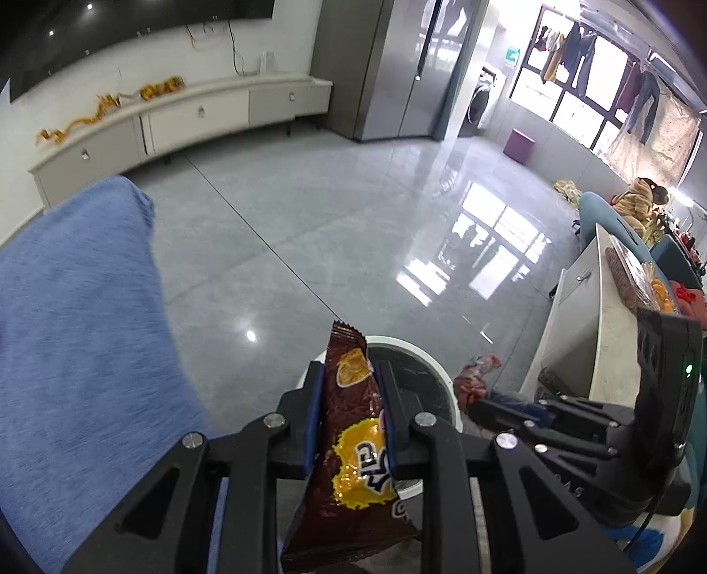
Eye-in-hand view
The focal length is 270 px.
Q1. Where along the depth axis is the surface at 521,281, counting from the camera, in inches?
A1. 40.2

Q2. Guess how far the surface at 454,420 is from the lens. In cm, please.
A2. 35.5

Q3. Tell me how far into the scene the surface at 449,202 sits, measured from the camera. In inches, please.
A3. 51.1

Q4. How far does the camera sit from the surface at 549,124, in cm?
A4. 201.6

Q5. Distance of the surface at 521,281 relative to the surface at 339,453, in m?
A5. 1.215

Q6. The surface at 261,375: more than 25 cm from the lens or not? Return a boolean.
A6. True

